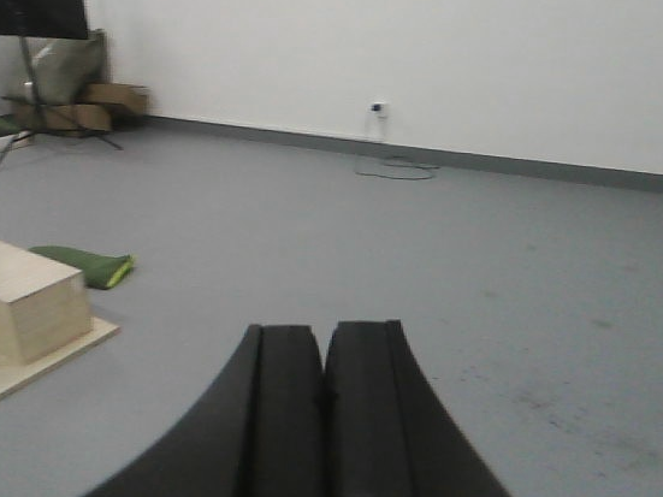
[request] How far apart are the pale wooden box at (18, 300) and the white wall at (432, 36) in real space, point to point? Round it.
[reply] 2.6 metres
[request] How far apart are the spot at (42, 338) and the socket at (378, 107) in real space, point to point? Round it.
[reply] 2.5 metres
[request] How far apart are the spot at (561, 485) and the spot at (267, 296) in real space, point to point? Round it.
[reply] 1.1 metres
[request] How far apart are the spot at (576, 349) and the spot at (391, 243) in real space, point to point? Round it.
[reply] 0.9 metres
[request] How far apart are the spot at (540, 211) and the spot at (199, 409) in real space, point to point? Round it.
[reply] 2.9 metres
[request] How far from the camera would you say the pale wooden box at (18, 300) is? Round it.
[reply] 1.6 metres
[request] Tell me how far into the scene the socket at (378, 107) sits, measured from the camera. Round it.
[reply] 3.6 metres
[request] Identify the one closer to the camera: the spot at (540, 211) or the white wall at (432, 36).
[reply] the spot at (540, 211)
